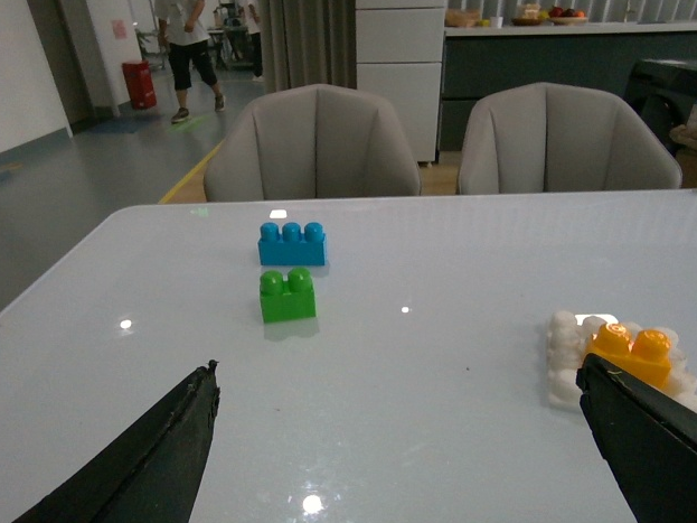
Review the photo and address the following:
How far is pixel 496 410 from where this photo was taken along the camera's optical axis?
0.411 metres

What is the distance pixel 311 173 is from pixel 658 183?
0.785 m

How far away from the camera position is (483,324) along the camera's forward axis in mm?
526

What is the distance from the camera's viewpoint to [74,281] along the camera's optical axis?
2.104ft

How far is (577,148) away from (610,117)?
0.101m

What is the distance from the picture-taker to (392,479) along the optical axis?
1.159ft

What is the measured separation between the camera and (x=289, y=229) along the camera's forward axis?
63.3cm

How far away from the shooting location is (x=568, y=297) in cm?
56.8

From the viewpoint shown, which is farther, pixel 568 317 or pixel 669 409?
pixel 568 317

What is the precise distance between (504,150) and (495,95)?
14.9 cm

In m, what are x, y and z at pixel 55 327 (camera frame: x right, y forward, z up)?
(-0.365, 0.548, -0.082)

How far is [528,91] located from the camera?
108.7cm

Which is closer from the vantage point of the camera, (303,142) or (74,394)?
(74,394)

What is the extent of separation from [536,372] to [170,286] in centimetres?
47.6

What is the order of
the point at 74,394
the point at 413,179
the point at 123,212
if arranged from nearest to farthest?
the point at 74,394, the point at 123,212, the point at 413,179

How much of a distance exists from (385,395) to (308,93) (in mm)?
846

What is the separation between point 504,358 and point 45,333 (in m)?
0.539

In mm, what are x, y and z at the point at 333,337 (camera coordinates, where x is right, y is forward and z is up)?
(-17, 508, -86)

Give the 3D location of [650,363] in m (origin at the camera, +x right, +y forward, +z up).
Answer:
(0.268, 0.394, -0.090)

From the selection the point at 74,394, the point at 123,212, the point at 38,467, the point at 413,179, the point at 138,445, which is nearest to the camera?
the point at 138,445

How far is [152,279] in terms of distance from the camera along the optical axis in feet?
2.093

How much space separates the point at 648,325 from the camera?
0.511 meters

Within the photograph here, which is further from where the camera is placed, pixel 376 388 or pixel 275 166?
pixel 275 166
